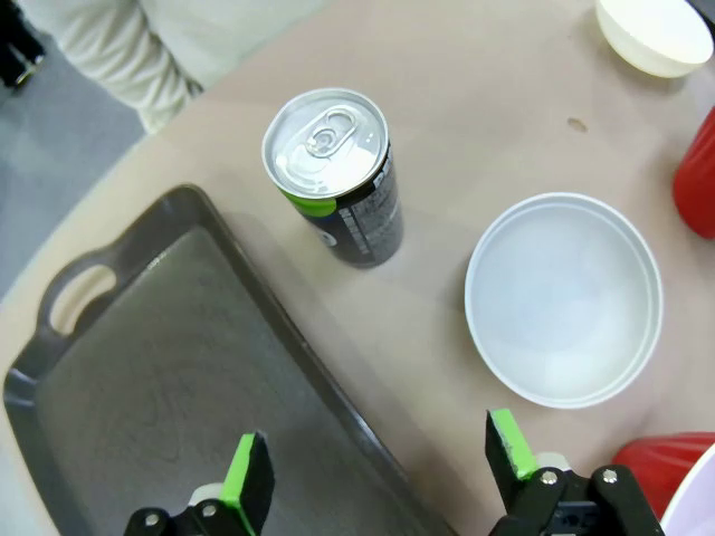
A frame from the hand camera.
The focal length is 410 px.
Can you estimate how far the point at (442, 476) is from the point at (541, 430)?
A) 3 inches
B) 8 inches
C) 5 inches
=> A
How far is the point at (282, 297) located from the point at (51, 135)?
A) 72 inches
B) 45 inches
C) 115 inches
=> A
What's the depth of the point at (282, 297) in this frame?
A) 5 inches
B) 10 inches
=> B
